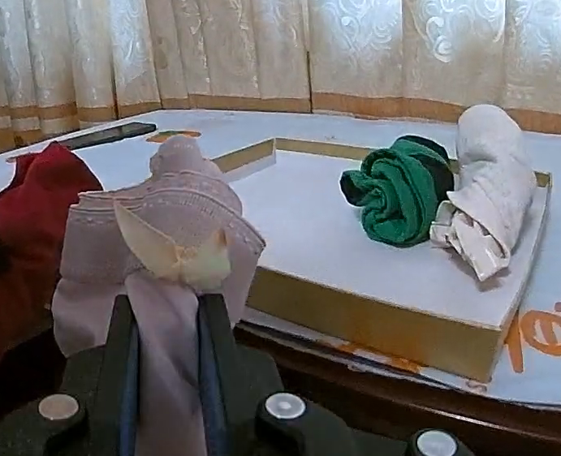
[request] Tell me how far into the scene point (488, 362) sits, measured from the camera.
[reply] 0.206 m
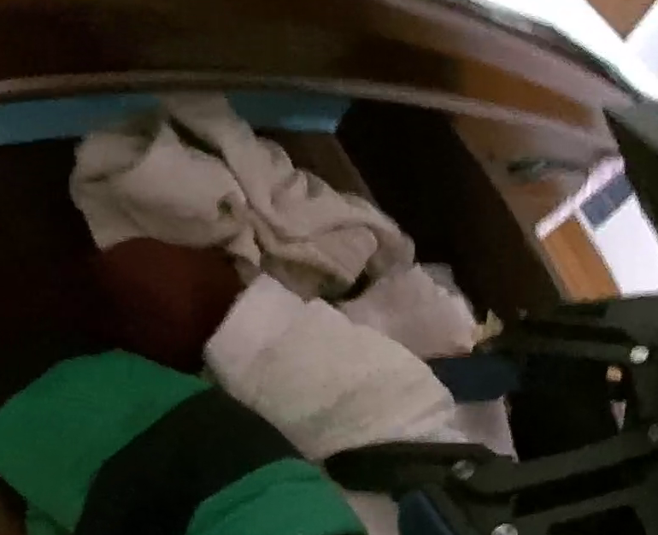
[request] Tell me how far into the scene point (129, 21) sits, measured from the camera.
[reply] 0.114 m
